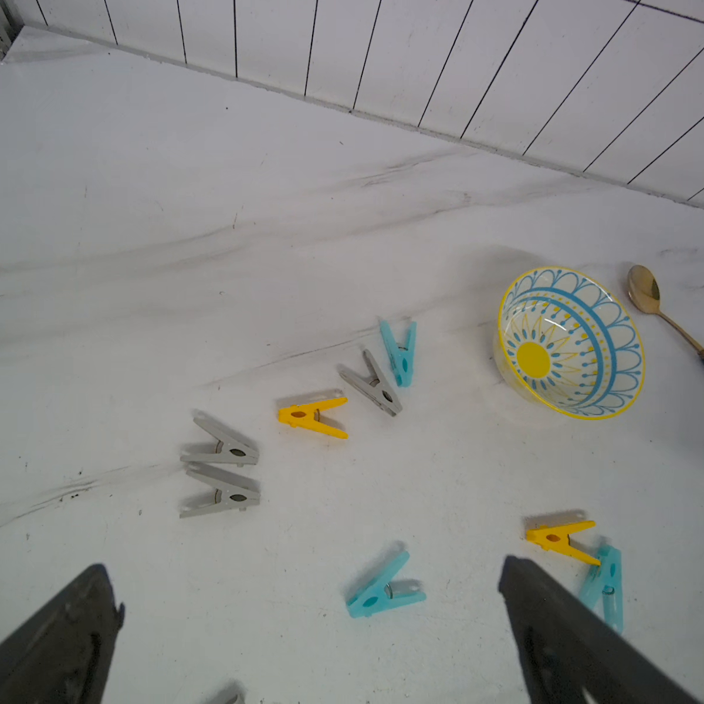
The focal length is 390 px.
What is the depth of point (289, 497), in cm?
29.4
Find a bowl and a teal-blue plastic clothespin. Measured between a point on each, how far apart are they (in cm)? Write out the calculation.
Bowl: at (567, 341), depth: about 35.3 cm
Teal-blue plastic clothespin: at (375, 597), depth: about 27.3 cm
Offset in the image plane: about 25.1 cm
Depth offset = 35.3 - 27.3 = 8.0 cm
Straight-line distance = sqrt(offset in the image plane^2 + depth offset^2) = sqrt(25.1^2 + 8.0^2) = 26.3 cm
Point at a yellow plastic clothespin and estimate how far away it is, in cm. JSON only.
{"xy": [301, 416], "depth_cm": 31.1}
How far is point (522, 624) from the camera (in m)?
0.085
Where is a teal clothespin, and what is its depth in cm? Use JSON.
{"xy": [399, 353], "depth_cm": 33.5}
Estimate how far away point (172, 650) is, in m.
0.255
